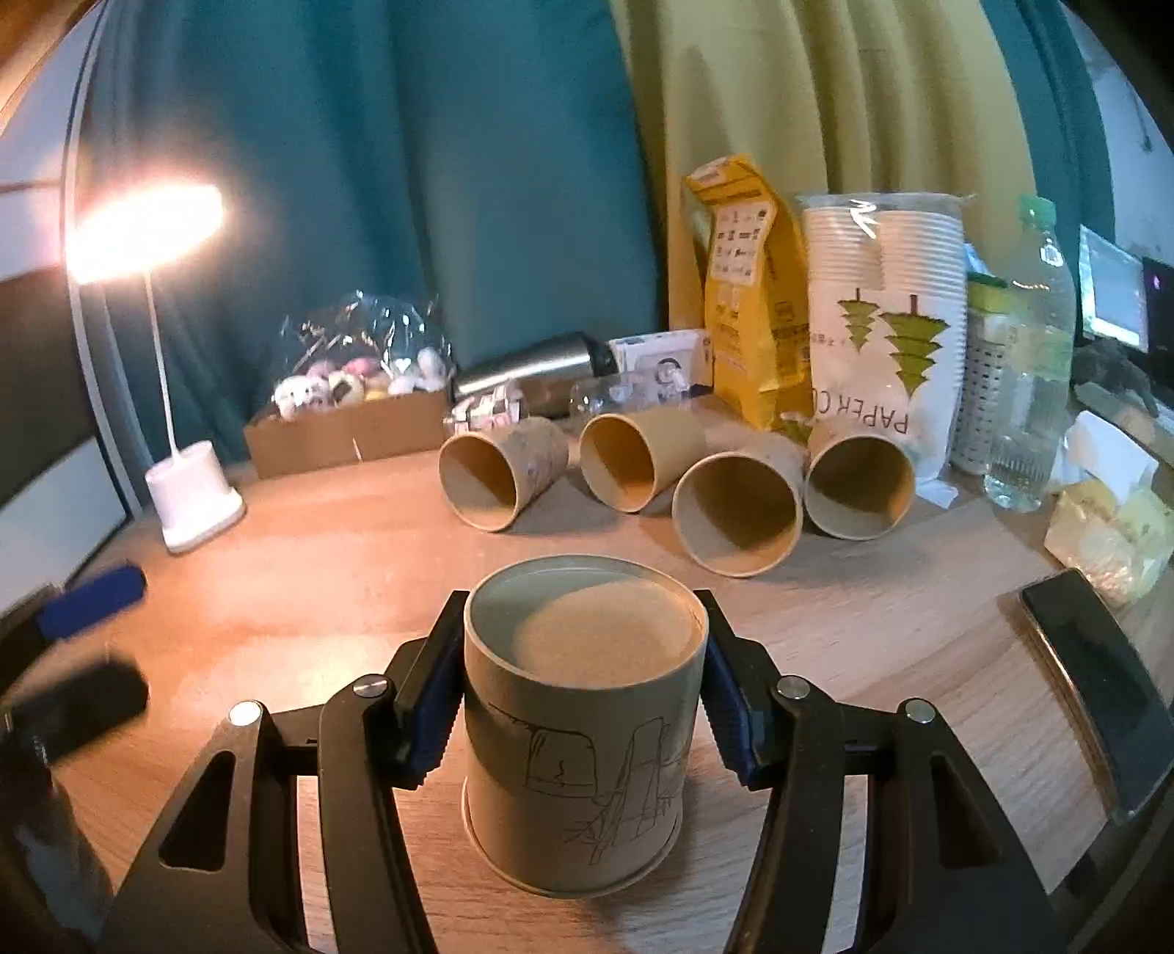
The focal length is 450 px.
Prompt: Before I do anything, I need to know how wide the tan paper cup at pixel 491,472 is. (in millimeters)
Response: Somewhere near 94 mm.

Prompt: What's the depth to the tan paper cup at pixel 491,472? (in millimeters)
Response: Close to 331 mm.

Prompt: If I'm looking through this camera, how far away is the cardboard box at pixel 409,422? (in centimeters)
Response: It's about 44.0 cm away.

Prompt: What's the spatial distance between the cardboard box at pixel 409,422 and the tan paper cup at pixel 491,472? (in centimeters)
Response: I'd say 16.4 cm.

